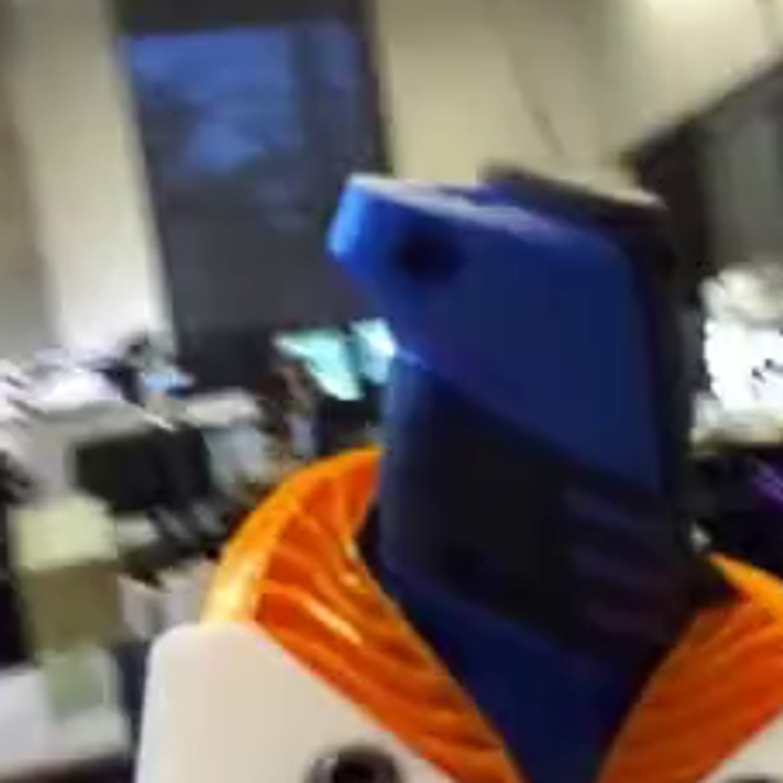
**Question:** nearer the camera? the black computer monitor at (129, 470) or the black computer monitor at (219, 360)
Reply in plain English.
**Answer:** the black computer monitor at (129, 470)

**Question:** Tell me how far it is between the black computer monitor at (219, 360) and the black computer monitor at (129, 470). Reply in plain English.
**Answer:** roughly 1.280 meters

